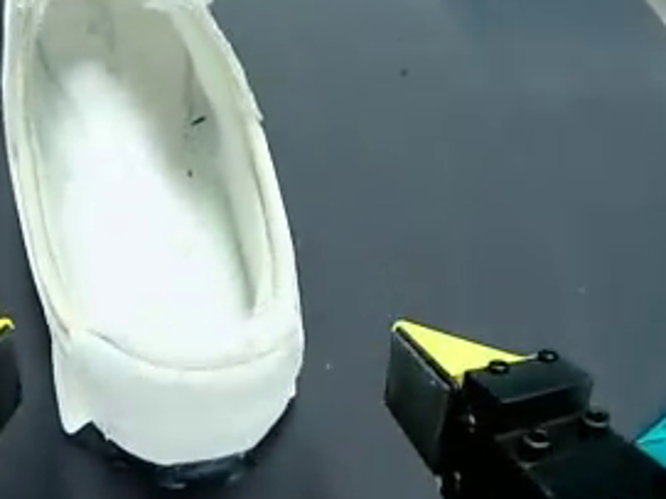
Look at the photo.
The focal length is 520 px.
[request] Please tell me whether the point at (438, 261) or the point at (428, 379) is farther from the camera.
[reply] The point at (438, 261).
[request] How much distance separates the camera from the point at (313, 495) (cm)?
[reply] About 19.7 cm.
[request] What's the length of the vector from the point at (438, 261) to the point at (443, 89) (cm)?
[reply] About 11.2 cm.
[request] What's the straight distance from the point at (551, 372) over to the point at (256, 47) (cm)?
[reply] About 24.3 cm.
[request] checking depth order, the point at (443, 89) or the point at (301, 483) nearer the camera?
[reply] The point at (301, 483).
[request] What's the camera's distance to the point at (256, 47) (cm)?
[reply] About 27.2 cm.
